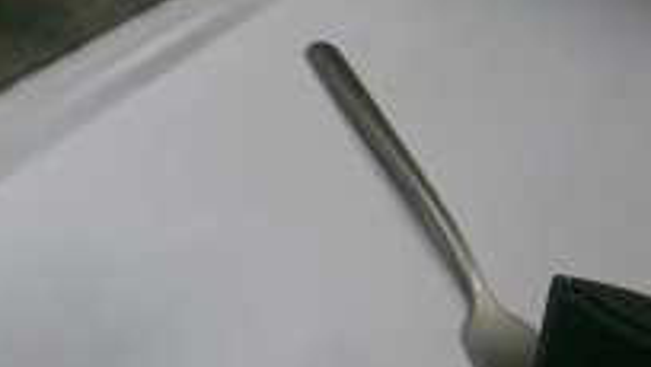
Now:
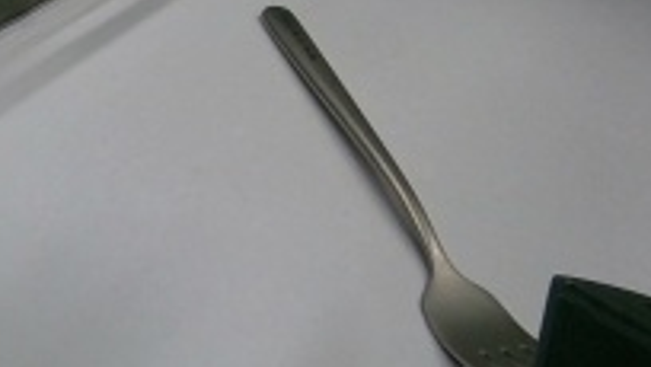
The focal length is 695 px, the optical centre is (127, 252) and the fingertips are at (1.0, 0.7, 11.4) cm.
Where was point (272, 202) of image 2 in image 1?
[317, 232]
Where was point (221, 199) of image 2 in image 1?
[267, 227]
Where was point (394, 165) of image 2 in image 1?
[437, 198]
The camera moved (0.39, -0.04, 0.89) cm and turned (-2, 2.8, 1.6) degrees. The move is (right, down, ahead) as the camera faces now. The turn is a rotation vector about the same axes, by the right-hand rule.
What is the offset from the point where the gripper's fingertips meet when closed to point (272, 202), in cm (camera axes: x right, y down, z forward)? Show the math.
In image 1: (317, 232)
Lens distortion: small
Without the rotation = (317, 232) rotated by (2, -2.8, -1.6) degrees = (280, 203)
Disparity in x = 280 - 272 = 8 px, too small to triangulate
Depth ≈ 20.1 cm
Right of the camera = (x - centre x) * depth / focal length = (272 - 127) * 20.1 / 695 = 4.2 cm
Down from the camera = (y - centre y) * depth / focal length = (202 - 252) * 20.1 / 695 = -1.4 cm
From the fingertips = (right, down, depth) - fingertips = (4.2, -1.4, 20.1) - (1.0, 0.7, 11.4) = (3.2, -2.1, 8.7) cm
Between the fingers? no
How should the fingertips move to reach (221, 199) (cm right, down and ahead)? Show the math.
In image 1: (267, 227)
Lens distortion: small, but the point shifts too little to triangulate reliably
Depth ≈ 19.9 cm
Right of the camera = (x - centre x) * depth / focal length = (221 - 127) * 19.9 / 695 = 2.7 cm
Down from the camera = (y - centre y) * depth / focal length = (199 - 252) * 19.9 / 695 = -1.5 cm
From the fingertips = (right, down, depth) - fingertips = (2.7, -1.5, 19.9) - (1.0, 0.7, 11.4) = (1.7, -2.2, 8.5) cm
Between the fingers? no
